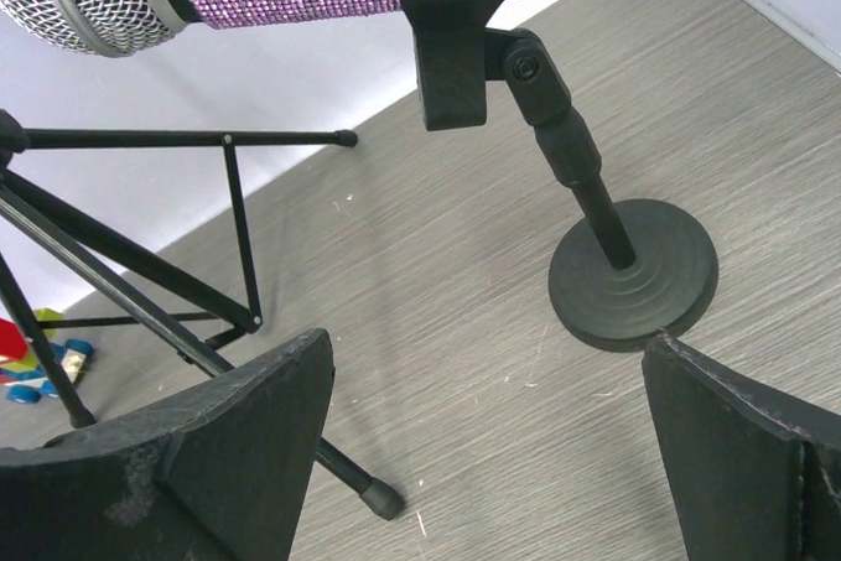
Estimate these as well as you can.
(1) Is the black music stand seen at (53, 224) on the gripper's right or left side?
Solution: left
(2) What lateral offset do the fingertips have to make up to be aligned with the black mic mount seen at (633, 274) (cm)?
Solution: right: 8.7 cm
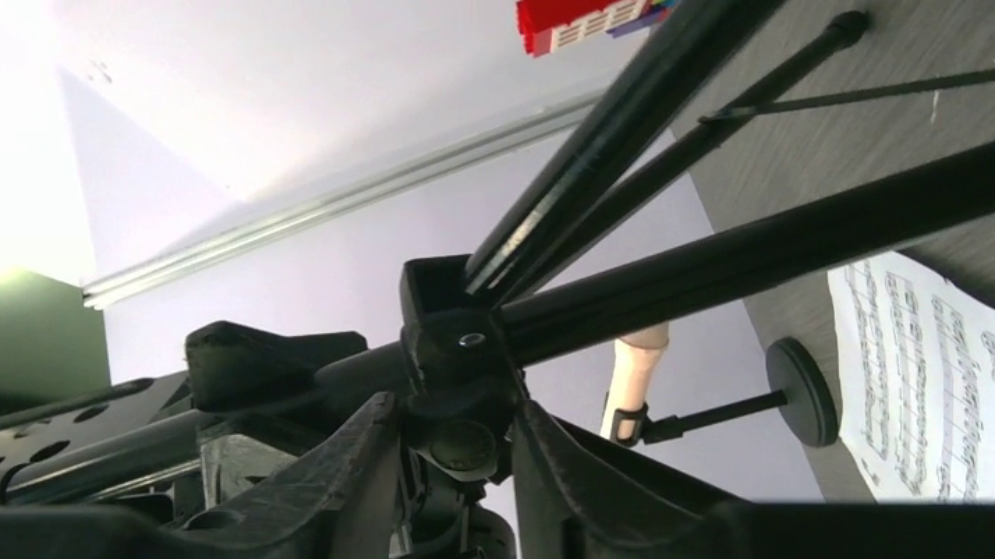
(3) Is the page seen at (952, 377) on the gripper's right or left side?
Solution: right
